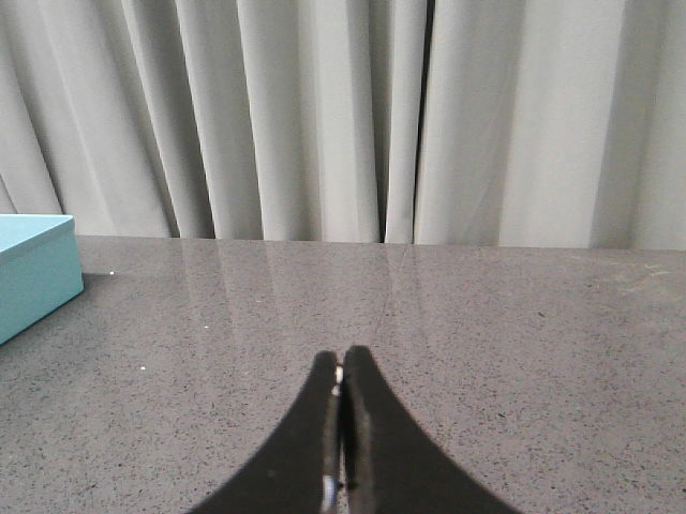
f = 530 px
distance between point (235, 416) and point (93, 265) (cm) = 45.0
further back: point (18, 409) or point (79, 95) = point (79, 95)
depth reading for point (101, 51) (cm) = 77.1
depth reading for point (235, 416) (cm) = 44.8
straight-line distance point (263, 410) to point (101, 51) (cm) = 59.7
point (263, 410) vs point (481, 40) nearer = point (263, 410)
